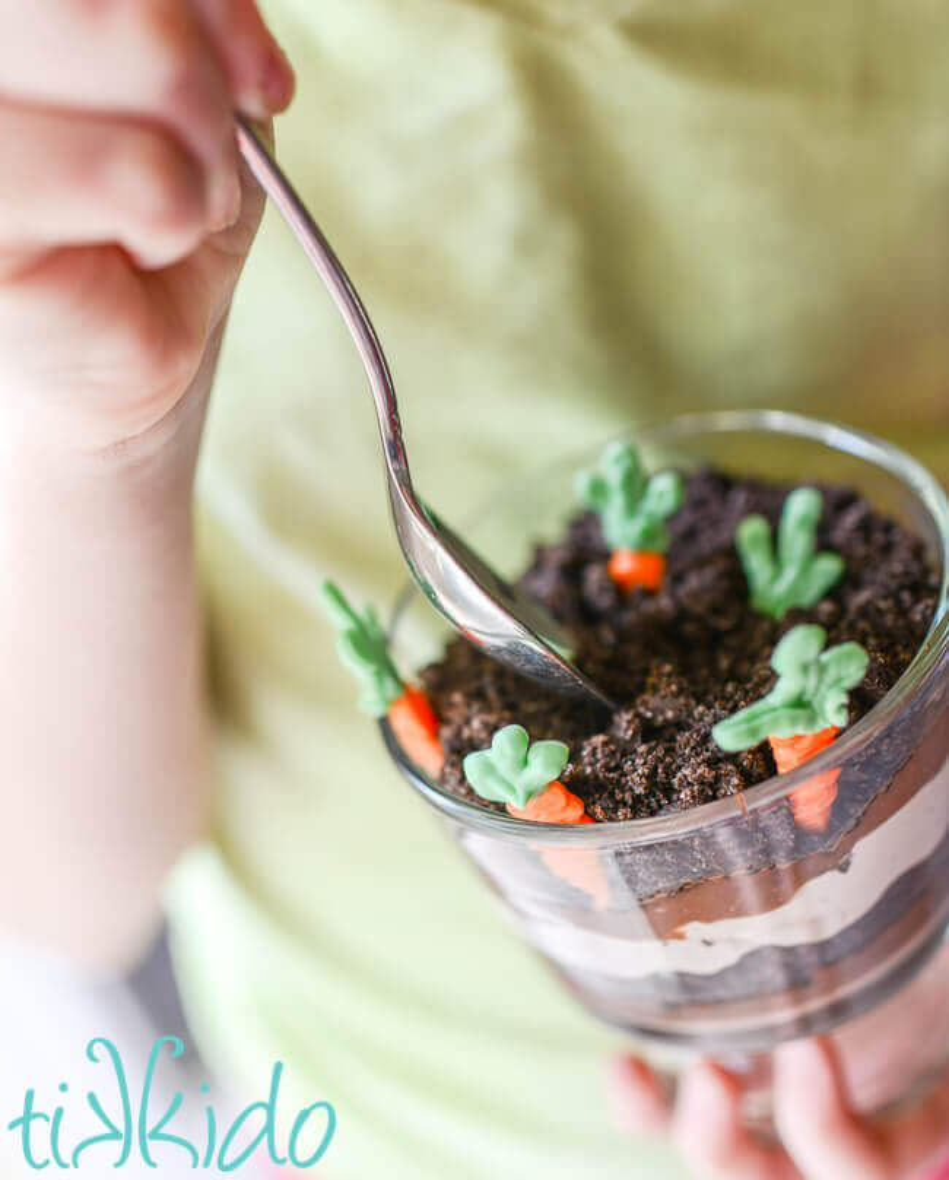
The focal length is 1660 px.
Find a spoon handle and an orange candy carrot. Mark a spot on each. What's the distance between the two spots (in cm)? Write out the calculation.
Spoon handle: pixel (337, 295), depth ≈ 24.3 cm
Orange candy carrot: pixel (800, 714), depth ≈ 23.9 cm
Offset across the image ≈ 9.0 cm
Depth offset = 24.3 - 23.9 = 0.4 cm
Distance = √(offset across the image² + depth offset²) = √(9.0² + 0.4²) = 9.0 cm
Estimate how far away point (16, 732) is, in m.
0.330
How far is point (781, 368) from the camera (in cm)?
35.6
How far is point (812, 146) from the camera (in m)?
0.330
